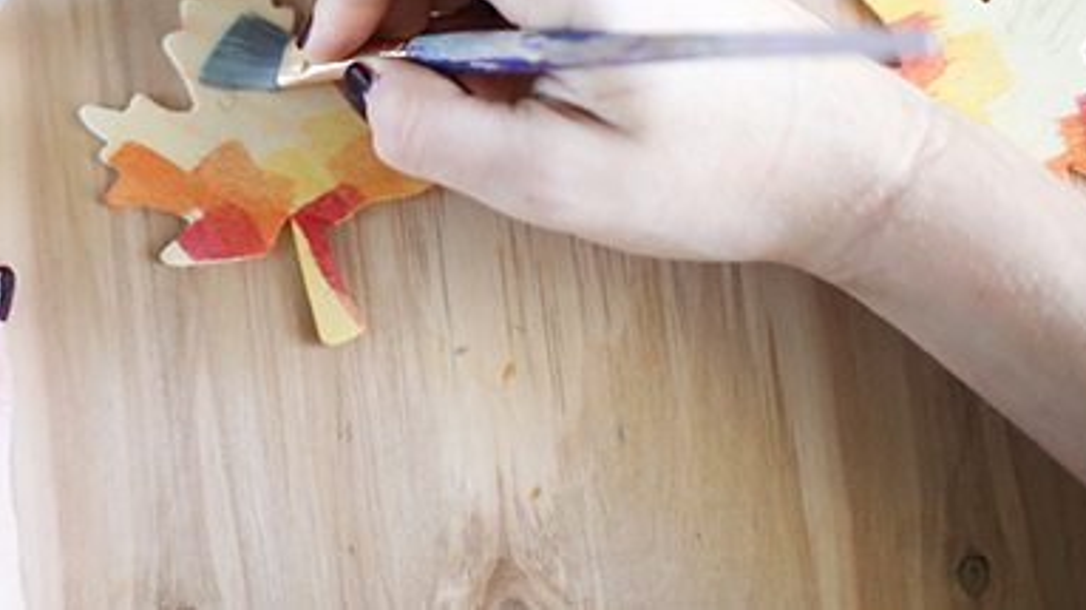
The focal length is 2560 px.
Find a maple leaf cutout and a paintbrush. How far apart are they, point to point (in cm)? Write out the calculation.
Maple leaf cutout: at (248, 160), depth ≈ 63.4 cm
Paintbrush: at (534, 49), depth ≈ 53.9 cm
Gap in the image plane ≈ 6.6 cm
Depth gap = 63.4 - 53.9 = 9.5 cm
Total distance = √(gap in the image plane² + depth gap²) = √(6.6² + 9.5²) = 11.6 cm
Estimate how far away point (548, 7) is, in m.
0.57
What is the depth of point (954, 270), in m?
0.60
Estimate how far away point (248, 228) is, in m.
0.63
